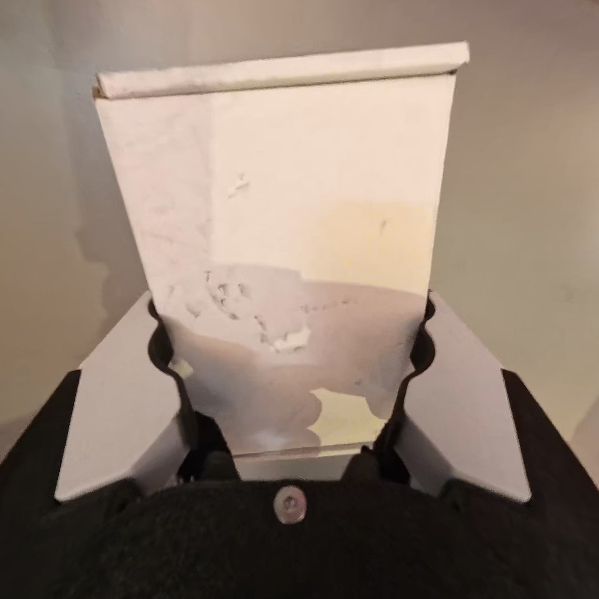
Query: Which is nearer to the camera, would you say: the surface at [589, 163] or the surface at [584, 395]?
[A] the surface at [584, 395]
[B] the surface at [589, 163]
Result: B
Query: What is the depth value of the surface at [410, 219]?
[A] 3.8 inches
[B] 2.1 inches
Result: A
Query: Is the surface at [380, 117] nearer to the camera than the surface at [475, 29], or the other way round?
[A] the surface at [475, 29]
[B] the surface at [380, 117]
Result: B
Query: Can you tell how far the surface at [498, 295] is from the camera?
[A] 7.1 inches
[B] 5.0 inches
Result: A
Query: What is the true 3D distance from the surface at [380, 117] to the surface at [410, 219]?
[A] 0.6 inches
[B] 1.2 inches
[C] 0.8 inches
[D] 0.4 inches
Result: B
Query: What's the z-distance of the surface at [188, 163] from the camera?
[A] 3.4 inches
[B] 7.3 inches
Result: A
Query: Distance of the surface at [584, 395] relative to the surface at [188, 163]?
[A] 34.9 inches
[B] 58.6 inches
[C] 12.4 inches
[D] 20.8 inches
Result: C
